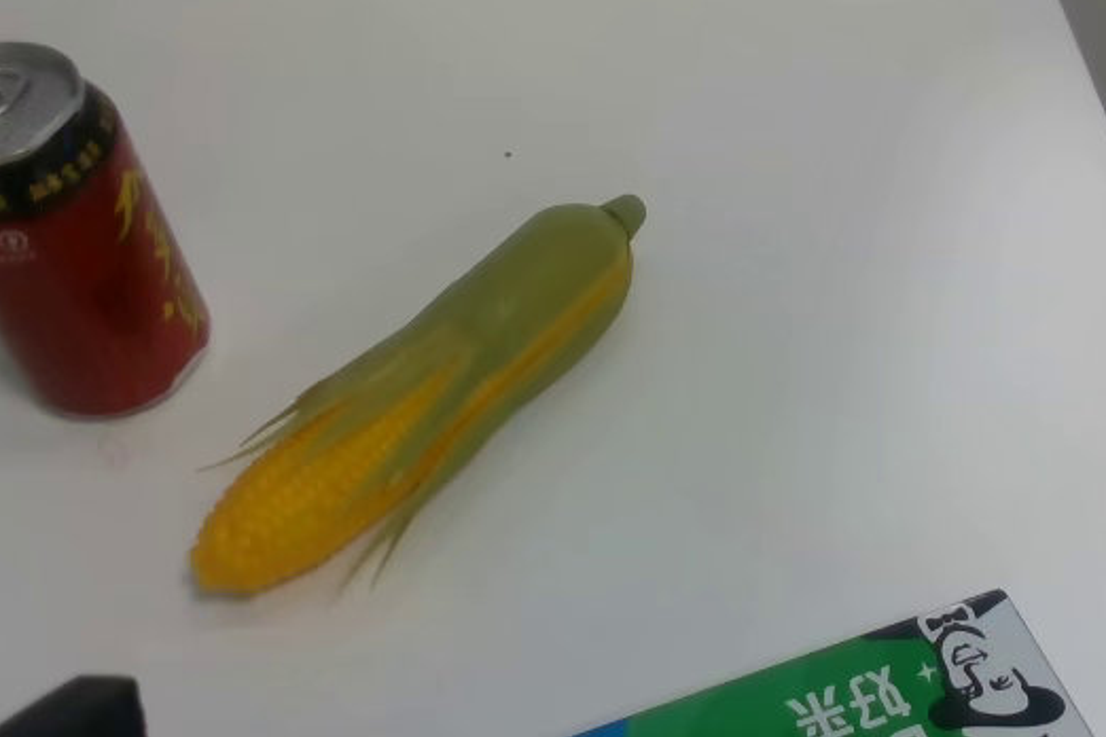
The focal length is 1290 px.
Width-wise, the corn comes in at 1.9 inches.
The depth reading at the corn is 16.5 inches.
